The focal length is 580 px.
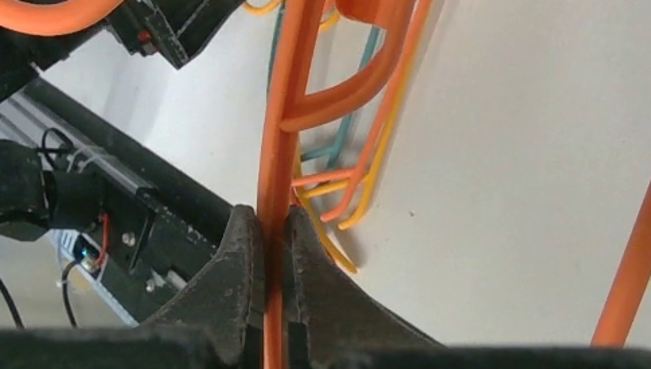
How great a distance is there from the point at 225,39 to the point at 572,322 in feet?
1.224

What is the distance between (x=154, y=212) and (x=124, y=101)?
0.143 metres

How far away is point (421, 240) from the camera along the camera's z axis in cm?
41.3

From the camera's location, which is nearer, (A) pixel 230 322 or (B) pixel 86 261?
(A) pixel 230 322

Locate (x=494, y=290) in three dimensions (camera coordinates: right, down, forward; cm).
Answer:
(10.7, 6.7, 38.3)

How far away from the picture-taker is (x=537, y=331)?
1.207 ft

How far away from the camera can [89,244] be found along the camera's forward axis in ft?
2.100

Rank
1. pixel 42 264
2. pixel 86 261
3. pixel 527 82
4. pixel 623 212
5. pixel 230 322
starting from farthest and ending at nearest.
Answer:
pixel 42 264 > pixel 86 261 > pixel 527 82 > pixel 623 212 > pixel 230 322

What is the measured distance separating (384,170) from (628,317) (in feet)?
0.585

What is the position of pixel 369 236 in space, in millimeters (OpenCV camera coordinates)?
(31, 38, 437)

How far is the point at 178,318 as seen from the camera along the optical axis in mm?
79

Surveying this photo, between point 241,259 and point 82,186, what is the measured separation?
0.546 meters

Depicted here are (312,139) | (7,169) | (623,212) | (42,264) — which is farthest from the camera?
(42,264)

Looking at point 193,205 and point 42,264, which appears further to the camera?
point 42,264

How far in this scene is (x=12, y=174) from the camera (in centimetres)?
52.2

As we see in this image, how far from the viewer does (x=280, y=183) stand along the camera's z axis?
11.9 centimetres

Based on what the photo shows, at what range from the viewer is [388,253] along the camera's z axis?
0.427m

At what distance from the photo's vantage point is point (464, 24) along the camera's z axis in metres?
0.402

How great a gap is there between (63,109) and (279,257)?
2.255ft

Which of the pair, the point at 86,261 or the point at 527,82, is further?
the point at 86,261

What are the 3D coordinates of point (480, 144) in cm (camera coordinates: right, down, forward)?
(10.2, -2.7, 39.2)

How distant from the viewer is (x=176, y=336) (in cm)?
3.4

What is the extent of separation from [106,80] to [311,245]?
0.609 m
